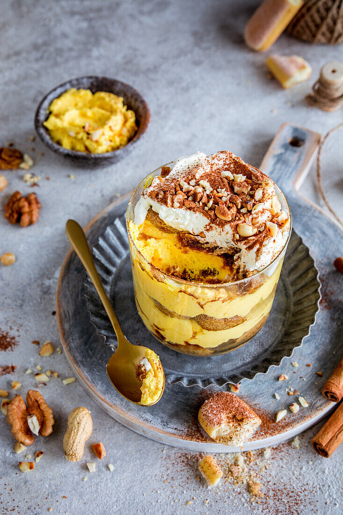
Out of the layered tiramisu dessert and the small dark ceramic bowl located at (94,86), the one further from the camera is the small dark ceramic bowl.
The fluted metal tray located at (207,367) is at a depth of forty-five centimetres.
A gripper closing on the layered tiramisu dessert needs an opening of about nine centimetres.
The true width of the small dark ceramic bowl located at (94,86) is nine centimetres.
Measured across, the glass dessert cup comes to eleven centimetres.
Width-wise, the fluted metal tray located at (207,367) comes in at fifteen centimetres.
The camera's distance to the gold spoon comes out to forty-three centimetres.
